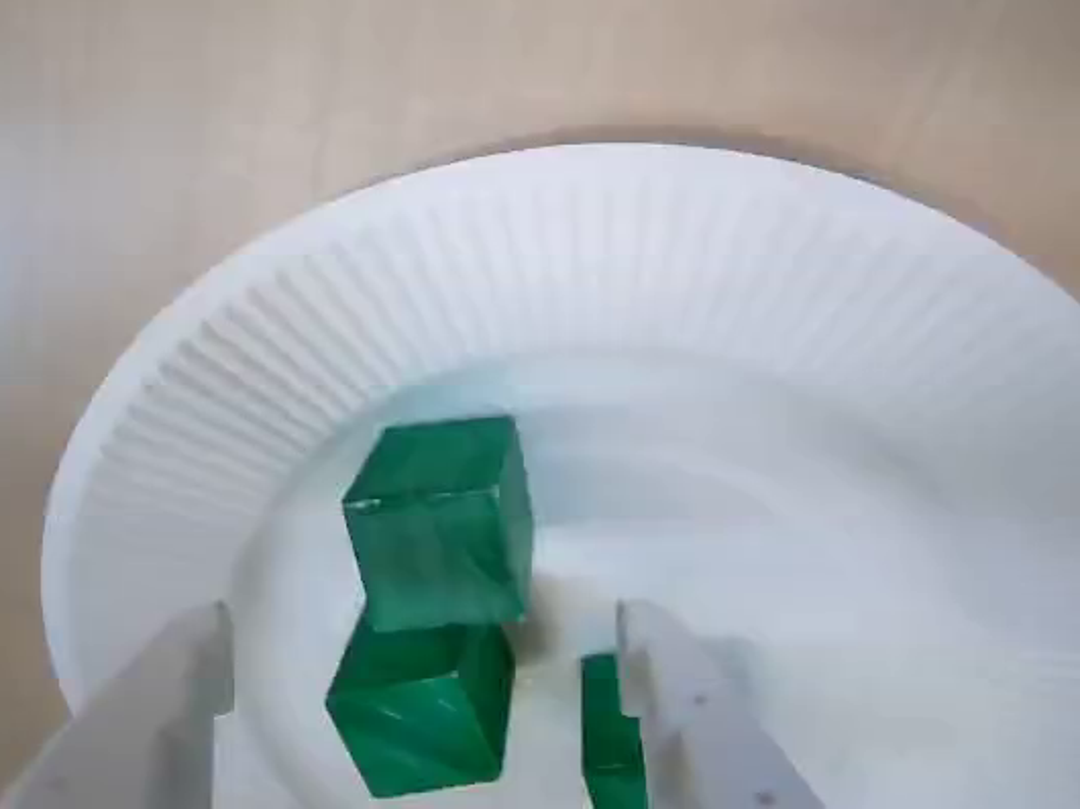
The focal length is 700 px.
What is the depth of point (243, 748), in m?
0.13
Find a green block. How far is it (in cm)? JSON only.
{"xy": [439, 504], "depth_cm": 8.9}
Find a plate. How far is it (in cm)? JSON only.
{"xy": [822, 426], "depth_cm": 10.3}
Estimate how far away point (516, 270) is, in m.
0.10
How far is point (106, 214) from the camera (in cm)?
10.2
